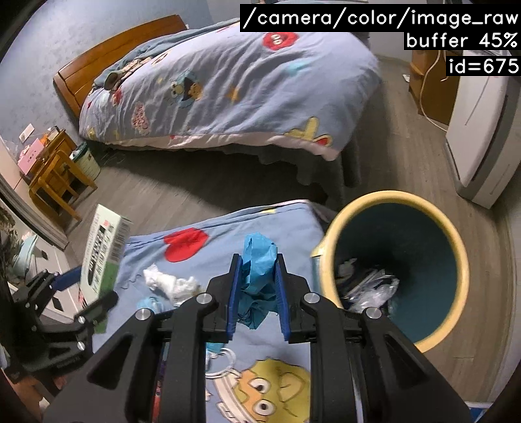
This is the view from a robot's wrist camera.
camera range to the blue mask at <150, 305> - 0.264 m
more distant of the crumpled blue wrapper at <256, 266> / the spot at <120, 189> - The spot at <120, 189>
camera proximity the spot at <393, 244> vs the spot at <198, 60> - The spot at <393, 244>
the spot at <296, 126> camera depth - 0.294 m
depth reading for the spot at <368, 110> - 0.901 m
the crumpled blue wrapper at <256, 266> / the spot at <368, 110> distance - 1.182 m
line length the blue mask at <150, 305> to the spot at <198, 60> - 0.586 m
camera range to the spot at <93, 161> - 1.112 m
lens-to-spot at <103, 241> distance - 0.145 m
